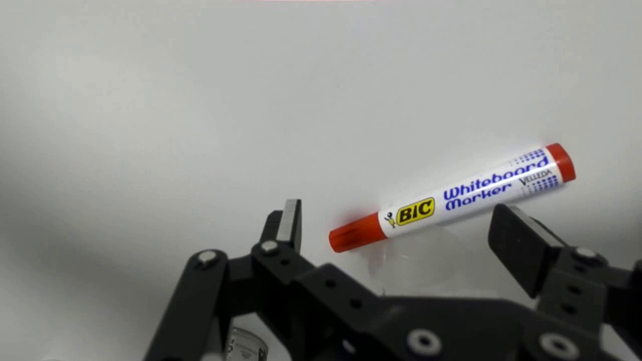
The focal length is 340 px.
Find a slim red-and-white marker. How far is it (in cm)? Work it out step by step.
Location: (469, 200)
Opposite edges: (329, 236), (571, 160)
Apparent size = sqrt((571 - 329)^2 + (236 - 160)^2) = 254 px
Actual size ≈ 13.7 cm
Depth = focal length * actual size / apparent size = 340 * 13.7 / 254 = 18.3 cm
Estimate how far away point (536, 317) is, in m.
0.076
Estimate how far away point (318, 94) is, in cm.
17.5
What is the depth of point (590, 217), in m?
0.205
